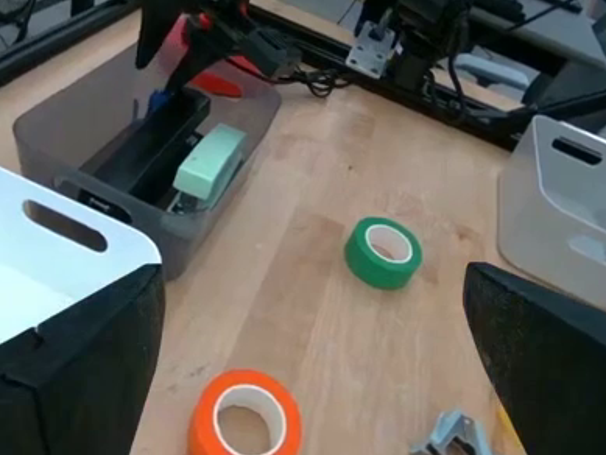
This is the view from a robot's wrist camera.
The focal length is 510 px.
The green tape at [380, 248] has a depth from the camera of 43.7 centimetres.
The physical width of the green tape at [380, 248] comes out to 5.8 centimetres.
